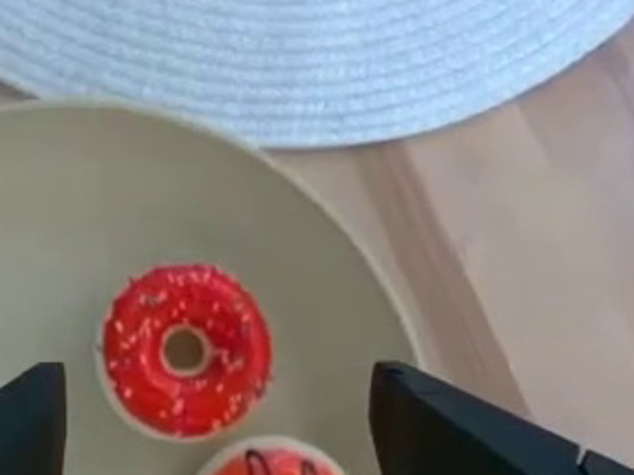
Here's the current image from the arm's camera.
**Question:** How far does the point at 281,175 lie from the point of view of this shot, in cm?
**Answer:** It's 21.3 centimeters away.

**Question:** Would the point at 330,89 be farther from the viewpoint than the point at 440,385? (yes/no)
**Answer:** Yes

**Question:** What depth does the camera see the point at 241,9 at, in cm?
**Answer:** About 23.5 centimeters.

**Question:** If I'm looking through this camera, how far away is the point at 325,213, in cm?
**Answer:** I'd say 20.8 centimeters.

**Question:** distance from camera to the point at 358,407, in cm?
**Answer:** About 20.7 centimeters.

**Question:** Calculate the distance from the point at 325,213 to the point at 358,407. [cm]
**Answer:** 5.6 centimeters

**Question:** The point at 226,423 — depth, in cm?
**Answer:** About 18.7 centimeters.

